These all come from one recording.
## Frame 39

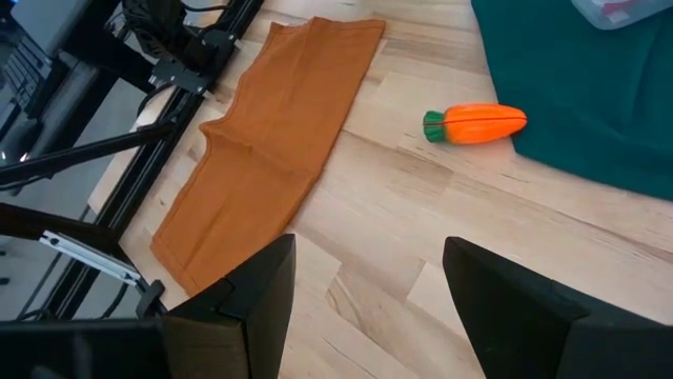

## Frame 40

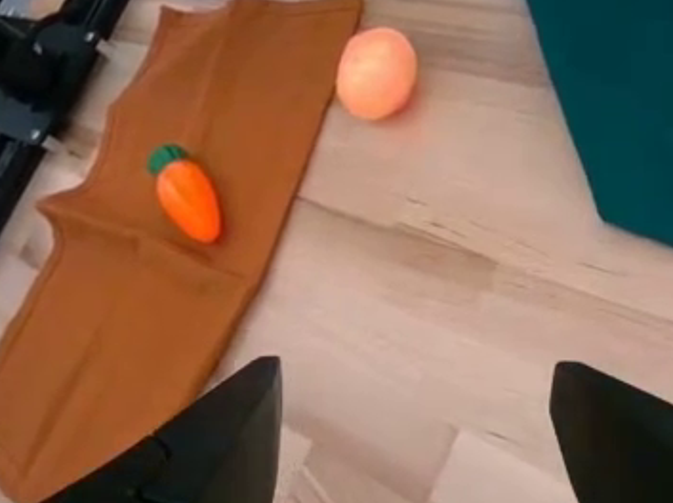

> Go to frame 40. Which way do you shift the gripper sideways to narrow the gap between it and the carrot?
left
